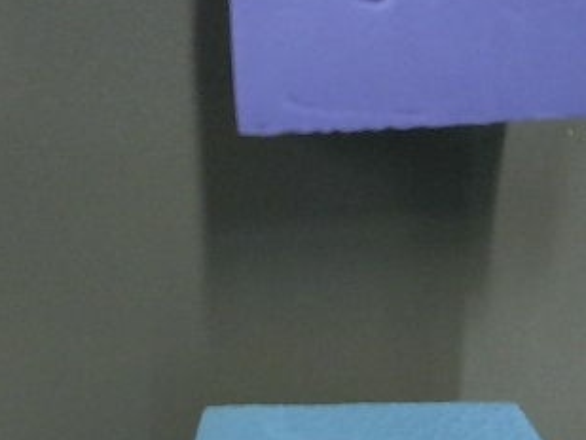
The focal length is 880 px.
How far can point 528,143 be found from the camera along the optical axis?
0.633ft

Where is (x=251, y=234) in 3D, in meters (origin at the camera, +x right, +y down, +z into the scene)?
(-0.009, 0.003, 0.193)

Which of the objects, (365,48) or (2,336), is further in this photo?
(2,336)

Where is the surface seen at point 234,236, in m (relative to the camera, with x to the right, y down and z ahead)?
(-0.013, 0.003, 0.193)

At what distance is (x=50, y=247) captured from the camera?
19.0 centimetres

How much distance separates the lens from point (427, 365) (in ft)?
0.665

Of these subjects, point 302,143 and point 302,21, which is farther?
point 302,143

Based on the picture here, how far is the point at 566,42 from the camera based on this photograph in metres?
0.126

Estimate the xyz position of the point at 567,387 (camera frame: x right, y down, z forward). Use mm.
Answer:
(64, 39, 207)

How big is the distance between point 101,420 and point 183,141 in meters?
0.066

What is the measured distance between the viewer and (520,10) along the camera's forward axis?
12.5 centimetres

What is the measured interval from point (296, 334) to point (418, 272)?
0.031 meters

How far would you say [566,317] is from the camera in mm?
203

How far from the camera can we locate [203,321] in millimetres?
197

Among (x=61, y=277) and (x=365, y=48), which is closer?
(x=365, y=48)

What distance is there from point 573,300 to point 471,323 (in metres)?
0.024

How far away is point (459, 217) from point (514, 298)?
0.023 metres

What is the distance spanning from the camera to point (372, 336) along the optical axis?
20.0 cm

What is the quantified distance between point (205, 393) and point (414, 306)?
5.1 centimetres

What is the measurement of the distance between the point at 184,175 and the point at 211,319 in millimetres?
33

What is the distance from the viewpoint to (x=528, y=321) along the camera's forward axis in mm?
202
